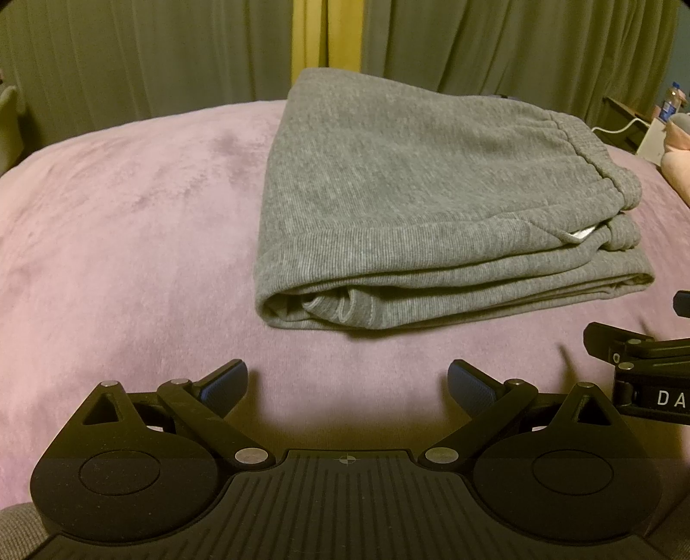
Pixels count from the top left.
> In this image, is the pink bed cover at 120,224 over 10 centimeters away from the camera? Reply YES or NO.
YES
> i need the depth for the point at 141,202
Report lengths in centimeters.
25.2 centimeters
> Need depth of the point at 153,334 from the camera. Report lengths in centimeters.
18.8 centimeters
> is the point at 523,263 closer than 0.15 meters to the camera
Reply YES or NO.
NO
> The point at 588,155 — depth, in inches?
9.9 inches
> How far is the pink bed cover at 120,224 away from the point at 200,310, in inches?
5.2 inches
